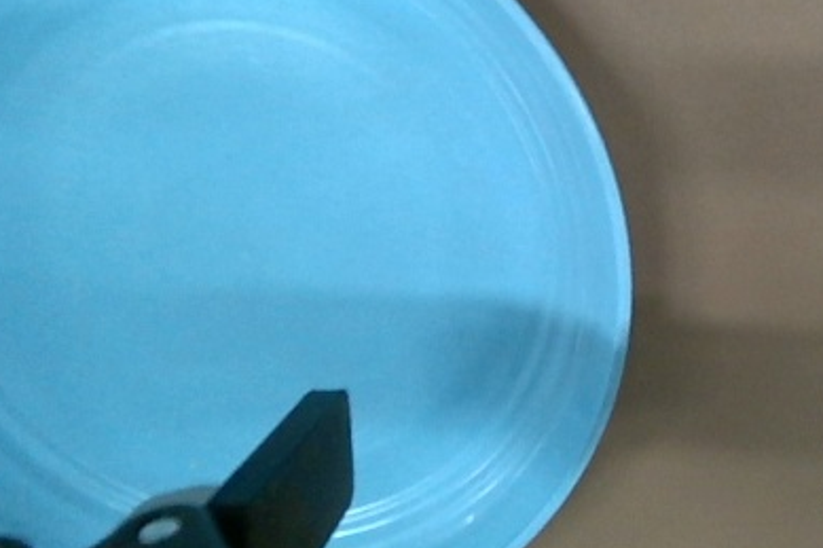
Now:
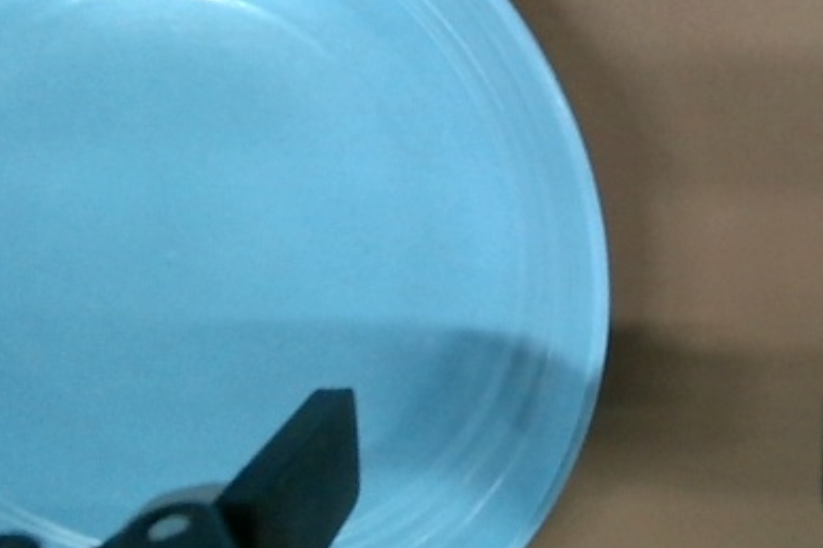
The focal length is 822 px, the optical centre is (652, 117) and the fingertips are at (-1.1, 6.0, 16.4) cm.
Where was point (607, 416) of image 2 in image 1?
[635, 380]
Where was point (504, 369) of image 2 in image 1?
[539, 341]
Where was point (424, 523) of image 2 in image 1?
[476, 479]
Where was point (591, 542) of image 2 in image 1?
[622, 496]
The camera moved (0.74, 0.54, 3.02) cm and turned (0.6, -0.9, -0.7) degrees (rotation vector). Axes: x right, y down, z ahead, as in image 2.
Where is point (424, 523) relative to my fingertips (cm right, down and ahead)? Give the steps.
Match in image 1: (476, 479)
Lens distortion: small
Without the rotation = (476, 479) rotated by (-0.6, 0.9, 0.7) degrees = (484, 486)
Shift in x = 484 − 424 = 60 px
Pixels from centre = 484 − 652 = -168 px
Depth = (focal length × move right − pixels from centre × move ahead) / shift = (822 × 0.74 − (-168) × 3.02) / 60 = (608.28 − (-507.36)) / 60 = 1115.64 / 60 = 18.6 cm
Right of the camera = (x − centre x) × depth / focal length = (424 − 652) × 18.6 / 822 = -5.2 cm
Down from the camera = (y − centre y) × depth / focal length = (523 − 117) × 18.6 / 822 = 9.2 cm
Offset = (right, down, depth) − fingertips = (-5.2, 9.2, 18.6) − (-1.1, 6.0, 16.4) = (-4.1, 3.2, 2.2) cm
Between the fingers? no
